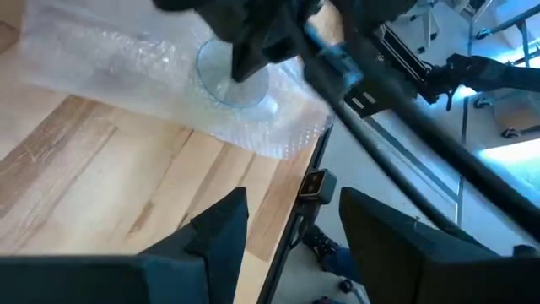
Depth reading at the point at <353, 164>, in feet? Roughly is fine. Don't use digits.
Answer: five feet
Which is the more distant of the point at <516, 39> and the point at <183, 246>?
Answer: the point at <516, 39>
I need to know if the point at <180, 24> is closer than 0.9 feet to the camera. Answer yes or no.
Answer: no
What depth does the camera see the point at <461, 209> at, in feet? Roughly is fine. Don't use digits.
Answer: seven feet
